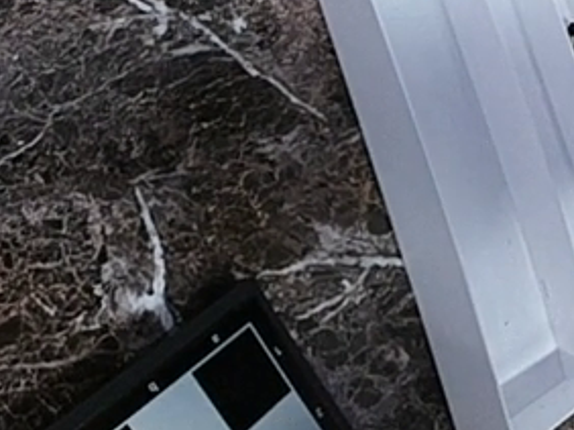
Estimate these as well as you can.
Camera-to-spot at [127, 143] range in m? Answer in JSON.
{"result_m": 0.279}

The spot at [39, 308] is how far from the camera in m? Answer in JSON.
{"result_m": 0.245}

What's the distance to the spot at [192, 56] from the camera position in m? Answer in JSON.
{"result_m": 0.306}

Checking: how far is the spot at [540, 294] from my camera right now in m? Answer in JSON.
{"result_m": 0.396}

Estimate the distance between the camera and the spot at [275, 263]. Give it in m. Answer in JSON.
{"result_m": 0.305}

